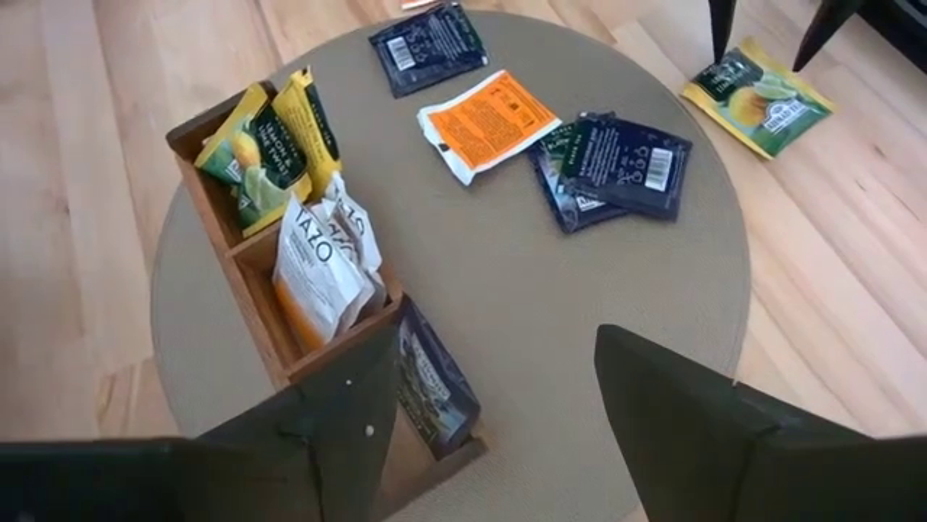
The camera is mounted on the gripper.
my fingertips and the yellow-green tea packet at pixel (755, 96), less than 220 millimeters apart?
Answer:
Nope
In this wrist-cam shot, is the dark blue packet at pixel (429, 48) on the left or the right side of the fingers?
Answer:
That's left.
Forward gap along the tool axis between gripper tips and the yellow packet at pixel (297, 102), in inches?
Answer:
Roughly 7.1 inches.
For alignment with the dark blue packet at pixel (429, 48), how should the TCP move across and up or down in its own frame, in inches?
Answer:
Move 1.3 inches left and 3.3 inches up.
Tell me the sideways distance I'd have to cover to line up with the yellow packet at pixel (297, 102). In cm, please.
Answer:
Best guess: 10.1 centimeters left.
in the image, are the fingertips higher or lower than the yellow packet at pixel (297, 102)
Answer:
In the image, the fingertips appear lower than the yellow packet at pixel (297, 102).
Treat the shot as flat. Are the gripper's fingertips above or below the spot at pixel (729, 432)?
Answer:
The gripper's fingertips appear above the spot at pixel (729, 432) in the shot.
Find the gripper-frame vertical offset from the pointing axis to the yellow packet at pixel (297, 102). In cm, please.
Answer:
The gripper should go 4.8 centimeters up.
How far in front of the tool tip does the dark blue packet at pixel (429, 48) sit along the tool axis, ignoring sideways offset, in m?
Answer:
Something like 0.287 meters.
